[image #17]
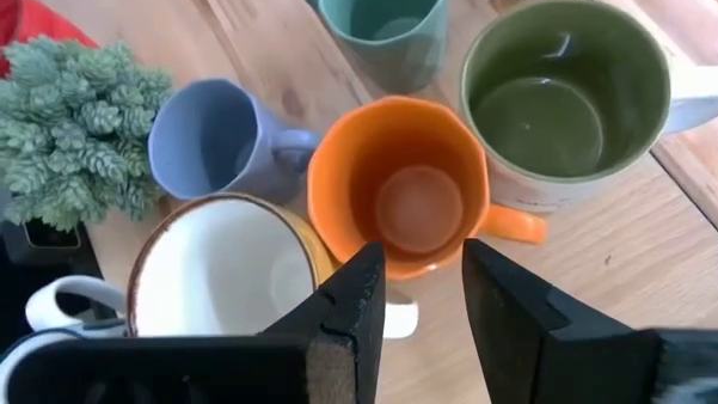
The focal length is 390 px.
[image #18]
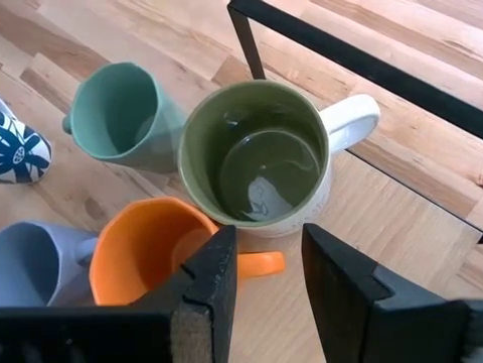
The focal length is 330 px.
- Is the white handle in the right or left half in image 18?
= right
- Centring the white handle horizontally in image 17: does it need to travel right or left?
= left
